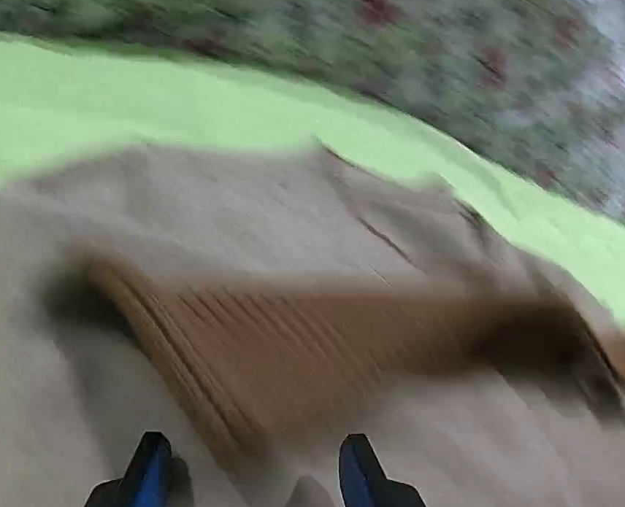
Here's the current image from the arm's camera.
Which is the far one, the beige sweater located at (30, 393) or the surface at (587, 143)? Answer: the surface at (587, 143)
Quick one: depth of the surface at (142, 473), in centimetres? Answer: approximately 8.6 cm
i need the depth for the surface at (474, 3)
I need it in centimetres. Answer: approximately 32.5 cm
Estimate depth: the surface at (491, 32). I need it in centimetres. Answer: approximately 34.9 cm
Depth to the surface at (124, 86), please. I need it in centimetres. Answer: approximately 23.3 cm
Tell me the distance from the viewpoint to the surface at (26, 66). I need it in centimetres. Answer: approximately 21.0 cm
